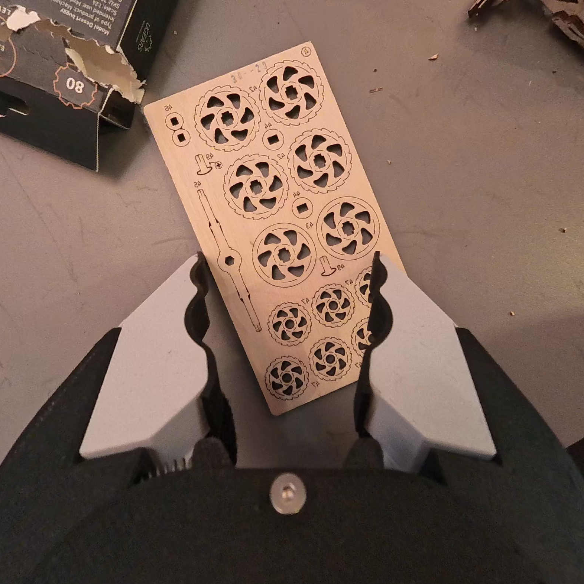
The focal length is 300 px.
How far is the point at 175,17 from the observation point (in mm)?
146

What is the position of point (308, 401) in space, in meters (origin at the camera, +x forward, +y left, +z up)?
(0.152, -0.008, -0.055)

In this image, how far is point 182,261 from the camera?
148 millimetres

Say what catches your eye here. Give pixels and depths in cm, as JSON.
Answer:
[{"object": "grey worktop", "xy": [474, 199], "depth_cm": 15.7}, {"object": "wooden parts sheet", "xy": [269, 214], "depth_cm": 14.8}]

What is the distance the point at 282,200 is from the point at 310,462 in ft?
0.439

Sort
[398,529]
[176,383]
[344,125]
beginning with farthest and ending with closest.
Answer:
[344,125], [176,383], [398,529]

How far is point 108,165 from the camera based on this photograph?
5.75 inches

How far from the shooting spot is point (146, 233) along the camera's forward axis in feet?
0.483

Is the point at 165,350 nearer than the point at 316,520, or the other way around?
the point at 316,520

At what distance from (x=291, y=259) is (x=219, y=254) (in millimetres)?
36

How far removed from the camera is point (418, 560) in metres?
0.043

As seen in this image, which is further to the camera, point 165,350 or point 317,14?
point 317,14

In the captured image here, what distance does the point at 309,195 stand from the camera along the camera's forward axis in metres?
0.149

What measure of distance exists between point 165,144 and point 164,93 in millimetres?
28

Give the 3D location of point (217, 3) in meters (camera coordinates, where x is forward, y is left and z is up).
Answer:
(0.147, 0.038, 0.146)

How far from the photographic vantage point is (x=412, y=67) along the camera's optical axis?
6.04 inches

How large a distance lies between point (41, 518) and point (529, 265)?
0.206 meters

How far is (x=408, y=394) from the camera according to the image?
7.0 cm
